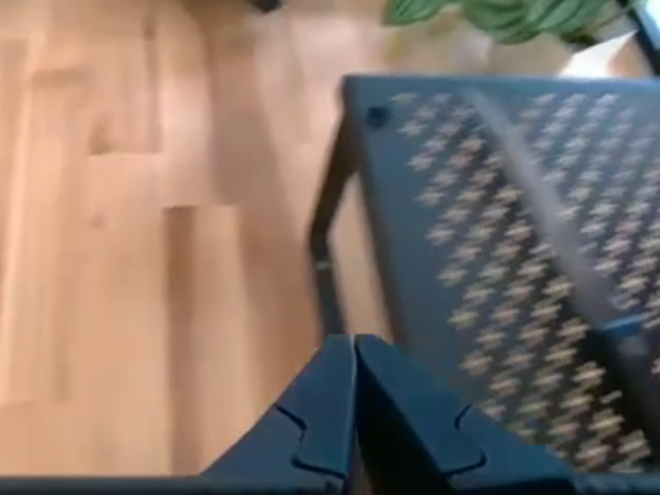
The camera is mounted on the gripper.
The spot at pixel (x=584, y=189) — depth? 22.2 cm.
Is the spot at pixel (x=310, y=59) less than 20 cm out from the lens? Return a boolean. False
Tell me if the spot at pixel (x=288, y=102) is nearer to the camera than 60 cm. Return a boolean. True
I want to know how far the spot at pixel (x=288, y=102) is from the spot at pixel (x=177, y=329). 18.0 cm.
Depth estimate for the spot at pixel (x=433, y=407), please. 7.4 cm.
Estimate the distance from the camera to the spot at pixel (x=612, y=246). 21.1 cm.
